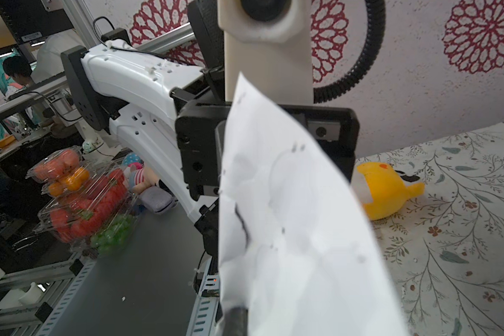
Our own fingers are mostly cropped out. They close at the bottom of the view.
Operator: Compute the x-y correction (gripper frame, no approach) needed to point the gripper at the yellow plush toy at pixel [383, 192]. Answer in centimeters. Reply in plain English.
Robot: In the gripper frame, pointing the fingers straight at the yellow plush toy at pixel [383, 192] calls for a shift of 21.1 centimeters right and 15.2 centimeters down.
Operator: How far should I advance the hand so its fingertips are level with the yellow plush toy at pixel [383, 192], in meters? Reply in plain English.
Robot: The approach-axis offset between the TCP and the yellow plush toy at pixel [383, 192] is 0.324 meters.
